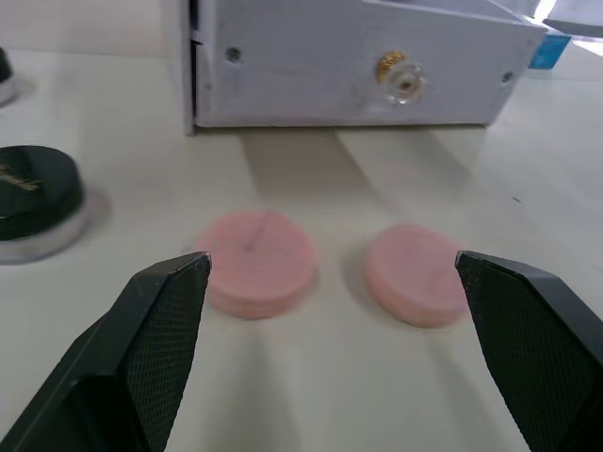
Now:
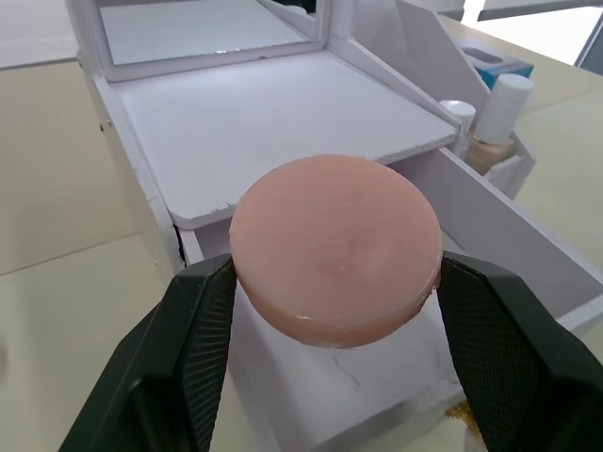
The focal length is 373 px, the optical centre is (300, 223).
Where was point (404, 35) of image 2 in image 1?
out of view
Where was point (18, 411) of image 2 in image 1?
[43, 111]
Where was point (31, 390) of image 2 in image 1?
[56, 104]
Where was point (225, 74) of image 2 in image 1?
out of view
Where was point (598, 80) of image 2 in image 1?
out of view
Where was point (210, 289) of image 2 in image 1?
on the gripper
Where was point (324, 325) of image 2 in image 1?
moved
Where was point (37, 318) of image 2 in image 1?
[74, 74]
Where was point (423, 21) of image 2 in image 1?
out of view
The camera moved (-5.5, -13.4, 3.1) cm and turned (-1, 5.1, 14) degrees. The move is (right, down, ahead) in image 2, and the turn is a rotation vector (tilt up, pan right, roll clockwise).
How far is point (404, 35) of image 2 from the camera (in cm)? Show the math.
Match in image 1: out of view, so can't triangulate
Estimated depth: about 32.7 cm
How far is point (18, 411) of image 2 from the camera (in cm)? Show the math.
Match in image 1: (43, 111)
Lens distortion: small
With the camera's turn undone = (43, 111) rotated by (1, -5.1, -14) degrees = (-33, 170)
Parallax in y = 170 - 411 = -241 px
Pixels from centre = 170 - 223 = -53 px
Depth = (focal length * move down - pixels from centre * move ahead) / parallax = (373 * (-13.4) - (-53) * 3.1) / (-241) = (-4998.2 - (-164.3)) / (-241) = -4833.9 / (-241) = 20.1 cm
